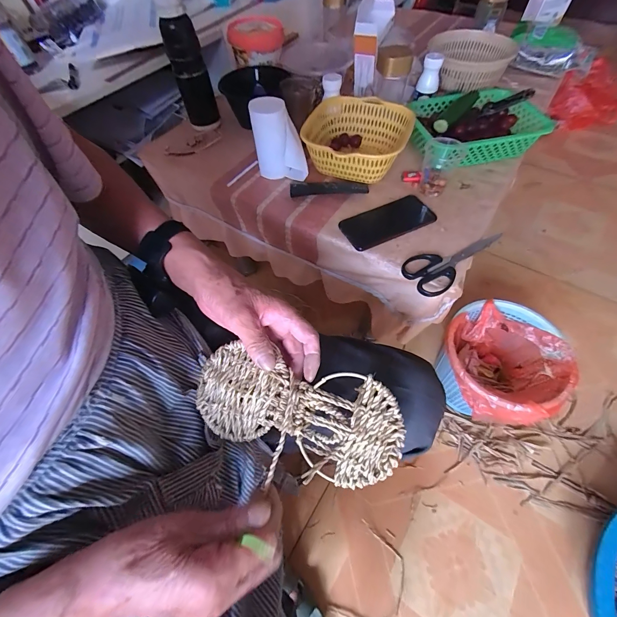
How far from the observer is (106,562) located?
213mm

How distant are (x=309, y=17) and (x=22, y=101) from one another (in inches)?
42.68

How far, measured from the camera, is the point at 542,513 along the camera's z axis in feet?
2.170

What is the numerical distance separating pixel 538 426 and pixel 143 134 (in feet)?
4.177

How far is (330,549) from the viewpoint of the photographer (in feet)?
2.113

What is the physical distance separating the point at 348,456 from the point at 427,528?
21.45 inches

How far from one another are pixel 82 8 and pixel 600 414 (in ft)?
5.237

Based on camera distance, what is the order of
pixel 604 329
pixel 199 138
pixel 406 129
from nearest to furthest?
pixel 406 129, pixel 199 138, pixel 604 329

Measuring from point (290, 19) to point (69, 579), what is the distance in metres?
1.389

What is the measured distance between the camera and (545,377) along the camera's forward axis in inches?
25.62

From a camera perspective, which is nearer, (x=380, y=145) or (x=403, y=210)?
(x=403, y=210)

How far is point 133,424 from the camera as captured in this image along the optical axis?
27.4 centimetres

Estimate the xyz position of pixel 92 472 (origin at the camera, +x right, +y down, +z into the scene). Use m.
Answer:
(-0.175, 0.132, 0.245)

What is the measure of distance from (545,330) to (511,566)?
0.496 metres

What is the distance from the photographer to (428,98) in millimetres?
658

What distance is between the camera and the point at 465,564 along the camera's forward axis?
625 millimetres

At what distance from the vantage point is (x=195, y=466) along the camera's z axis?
0.317m

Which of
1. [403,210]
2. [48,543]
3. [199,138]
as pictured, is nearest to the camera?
[48,543]

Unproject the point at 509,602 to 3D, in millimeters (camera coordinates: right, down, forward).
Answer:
(395, 579, 597)

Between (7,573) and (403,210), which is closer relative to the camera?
(7,573)

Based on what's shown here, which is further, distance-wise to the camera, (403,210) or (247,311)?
(403,210)

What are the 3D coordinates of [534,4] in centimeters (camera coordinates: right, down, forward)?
(63.1, -84.9, 84.7)

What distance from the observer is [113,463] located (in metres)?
0.259
